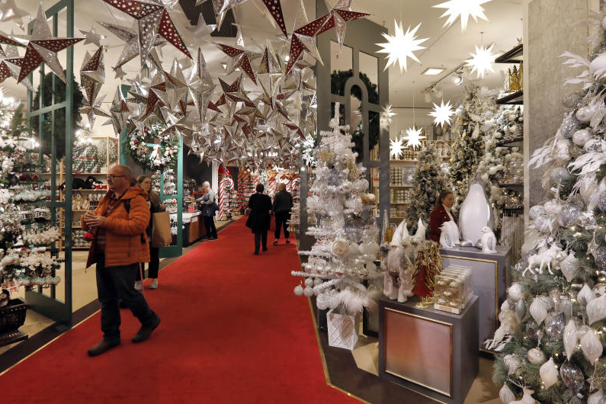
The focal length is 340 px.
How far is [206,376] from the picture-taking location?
9.31ft

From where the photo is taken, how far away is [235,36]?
5025 mm

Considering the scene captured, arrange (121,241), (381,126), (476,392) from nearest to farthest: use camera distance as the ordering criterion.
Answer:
(476,392) → (121,241) → (381,126)

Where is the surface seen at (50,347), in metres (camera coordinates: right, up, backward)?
(-2.37, -1.37, -3.35)

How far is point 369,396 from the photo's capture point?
2590mm

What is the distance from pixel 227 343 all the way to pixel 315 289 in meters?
1.00

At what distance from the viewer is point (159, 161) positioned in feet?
22.0

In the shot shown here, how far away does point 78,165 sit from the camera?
8.42 metres

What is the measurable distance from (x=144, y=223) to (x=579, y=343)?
3204 millimetres

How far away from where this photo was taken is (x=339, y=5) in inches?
86.8

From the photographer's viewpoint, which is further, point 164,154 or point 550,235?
point 164,154

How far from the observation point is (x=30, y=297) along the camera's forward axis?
4.36 metres

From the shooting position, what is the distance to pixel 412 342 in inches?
105

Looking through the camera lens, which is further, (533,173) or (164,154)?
(164,154)

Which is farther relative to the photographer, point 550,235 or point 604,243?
point 550,235

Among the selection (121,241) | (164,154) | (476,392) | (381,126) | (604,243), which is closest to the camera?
(604,243)

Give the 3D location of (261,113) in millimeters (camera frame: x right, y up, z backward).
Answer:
(-619, 1328, -5076)

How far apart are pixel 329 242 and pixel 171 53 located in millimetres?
4697

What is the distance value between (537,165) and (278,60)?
2749mm

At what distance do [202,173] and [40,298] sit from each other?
12.5 meters

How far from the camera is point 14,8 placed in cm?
256

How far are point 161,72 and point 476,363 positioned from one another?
3728mm

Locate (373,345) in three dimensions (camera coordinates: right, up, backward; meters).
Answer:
(0.69, -1.41, -3.44)
